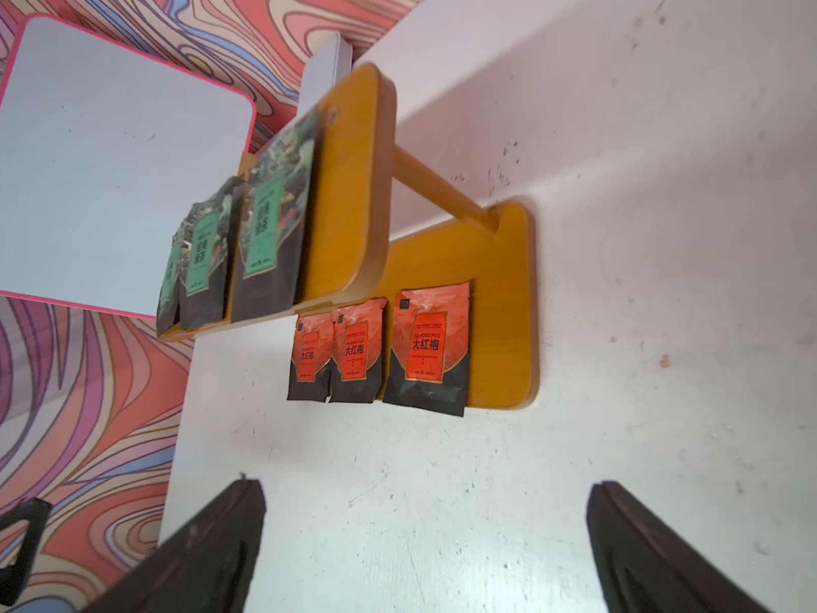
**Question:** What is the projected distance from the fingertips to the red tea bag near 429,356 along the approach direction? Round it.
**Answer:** about 6 inches

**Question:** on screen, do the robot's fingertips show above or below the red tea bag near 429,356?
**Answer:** below

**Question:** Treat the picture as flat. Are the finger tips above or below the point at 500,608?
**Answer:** above

